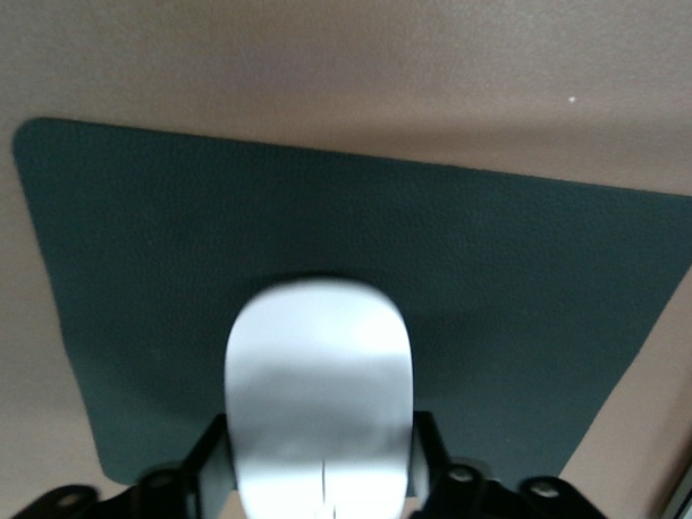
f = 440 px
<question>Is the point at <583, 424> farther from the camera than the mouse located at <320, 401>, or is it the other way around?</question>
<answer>the point at <583, 424></answer>
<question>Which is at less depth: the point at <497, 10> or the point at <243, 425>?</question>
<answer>the point at <497, 10></answer>
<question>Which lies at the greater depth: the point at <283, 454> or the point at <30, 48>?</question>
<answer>the point at <283, 454></answer>
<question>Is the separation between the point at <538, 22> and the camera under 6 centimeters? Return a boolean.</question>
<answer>false</answer>
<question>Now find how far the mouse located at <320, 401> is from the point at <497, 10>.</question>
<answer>about 12.3 centimeters</answer>
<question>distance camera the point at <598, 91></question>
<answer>about 12.0 centimeters</answer>
